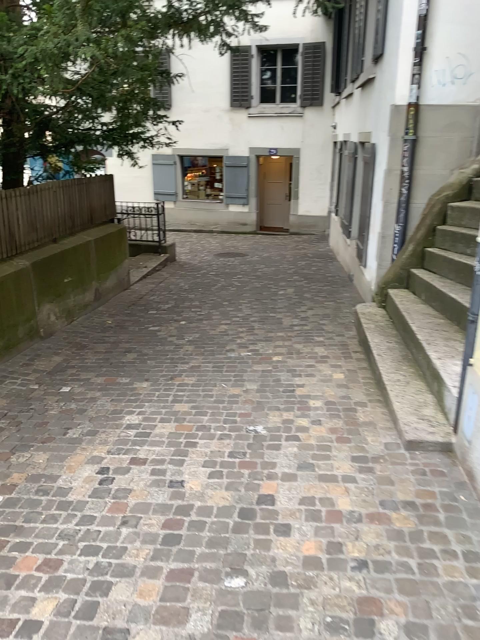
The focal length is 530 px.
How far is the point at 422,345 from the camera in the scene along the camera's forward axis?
3814mm

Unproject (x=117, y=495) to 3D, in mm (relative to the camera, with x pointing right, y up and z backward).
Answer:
(-608, -911, -2662)

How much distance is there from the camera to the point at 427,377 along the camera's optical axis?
3613mm

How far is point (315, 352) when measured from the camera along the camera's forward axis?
468 cm

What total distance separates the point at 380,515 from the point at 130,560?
112 cm

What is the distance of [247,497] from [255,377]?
160 cm

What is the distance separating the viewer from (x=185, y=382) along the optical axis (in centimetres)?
410

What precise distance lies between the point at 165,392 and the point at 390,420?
1.60m

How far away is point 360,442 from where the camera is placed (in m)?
3.09

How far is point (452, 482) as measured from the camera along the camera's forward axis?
268 cm

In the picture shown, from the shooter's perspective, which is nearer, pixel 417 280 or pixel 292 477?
pixel 292 477

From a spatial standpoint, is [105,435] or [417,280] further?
[417,280]

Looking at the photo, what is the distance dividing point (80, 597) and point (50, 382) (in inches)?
92.9

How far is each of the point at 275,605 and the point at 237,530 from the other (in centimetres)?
46

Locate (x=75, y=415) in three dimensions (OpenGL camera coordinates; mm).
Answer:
(-1102, -686, -3576)

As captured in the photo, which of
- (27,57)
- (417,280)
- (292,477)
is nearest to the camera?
(292,477)

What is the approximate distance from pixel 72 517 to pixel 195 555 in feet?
2.17

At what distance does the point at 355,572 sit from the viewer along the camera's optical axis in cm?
209

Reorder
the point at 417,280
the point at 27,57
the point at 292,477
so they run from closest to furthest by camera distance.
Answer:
the point at 292,477, the point at 27,57, the point at 417,280

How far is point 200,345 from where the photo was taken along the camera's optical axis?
4.99 m

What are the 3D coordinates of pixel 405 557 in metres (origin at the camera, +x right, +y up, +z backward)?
(0.67, -0.99, -2.15)

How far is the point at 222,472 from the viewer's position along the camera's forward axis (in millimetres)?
2834
